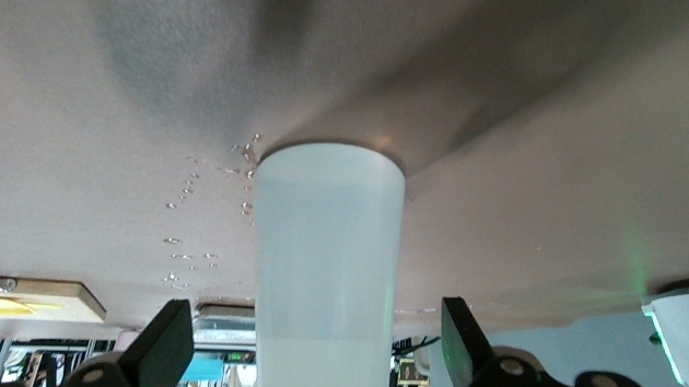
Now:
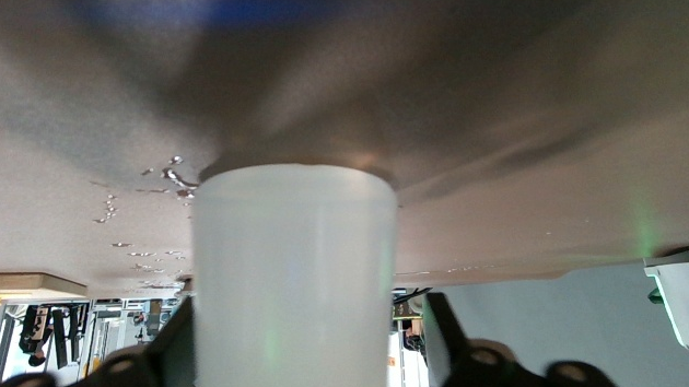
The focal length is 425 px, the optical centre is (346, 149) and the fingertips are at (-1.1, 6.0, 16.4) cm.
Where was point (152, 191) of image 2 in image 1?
[227, 171]
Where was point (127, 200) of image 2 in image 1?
[203, 181]
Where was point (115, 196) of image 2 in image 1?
[197, 175]
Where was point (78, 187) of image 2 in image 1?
[172, 163]
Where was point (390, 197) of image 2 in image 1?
[401, 183]
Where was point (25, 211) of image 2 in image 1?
[113, 189]
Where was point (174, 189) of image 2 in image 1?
[244, 169]
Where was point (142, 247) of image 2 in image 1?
[188, 246]
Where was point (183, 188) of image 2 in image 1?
[250, 168]
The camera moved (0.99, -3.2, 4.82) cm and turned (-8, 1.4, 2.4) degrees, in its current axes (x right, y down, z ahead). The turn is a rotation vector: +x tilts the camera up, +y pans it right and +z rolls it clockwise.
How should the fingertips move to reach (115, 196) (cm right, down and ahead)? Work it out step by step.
In image 1: (197, 175)
Lens distortion: small
With the camera's turn undone = (197, 175) rotated by (8, -1.4, -2.4) degrees = (185, 122)
Disparity in y = 122 - 196 = -74 px
Pixels from centre = 122 - 149 = -27 px
Depth = (focal length * move down - pixels from centre * move ahead) / disparity = (425 * (-3.2) - (-27) * 4.82) / (-74) = (-1360 - (-130.14)) / (-74) = -1229.86 / (-74) = 16.6 cm
Right of the camera = (x - centre x) * depth / focal length = (115 - 346) * 16.6 / 425 = -9.0 cm
Down from the camera = (y - centre y) * depth / focal length = (196 - 149) * 16.6 / 425 = 1.8 cm
From the fingertips = (right, down, depth) - fingertips = (-9.0, 1.8, 16.6) - (-1.1, 6.0, 16.4) = (-7.9, -4.2, 0.2) cm
Would closing now pinch that exact spot? no
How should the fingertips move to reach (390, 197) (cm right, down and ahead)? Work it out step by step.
In image 1: (401, 183)
Lens distortion: small
With the camera's turn undone = (401, 183) rotated by (8, -1.4, -2.4) degrees = (391, 121)
Disparity in y = 121 - 197 = -76 px
Pixels from centre = 121 - 149 = -28 px
Depth = (focal length * move down - pixels from centre * move ahead) / disparity = (425 * (-3.2) - (-28) * 4.82) / (-76) = (-1360 - (-134.96)) / (-76) = -1225.04 / (-76) = 16.1 cm
Right of the camera = (x - centre x) * depth / focal length = (390 - 346) * 16.1 / 425 = 1.7 cm
Down from the camera = (y - centre y) * depth / focal length = (197 - 149) * 16.1 / 425 = 1.8 cm
From the fingertips = (right, down, depth) - fingertips = (1.7, 1.8, 16.1) - (-1.1, 6.0, 16.4) = (2.8, -4.2, -0.3) cm
Would closing now pinch that exact spot? no
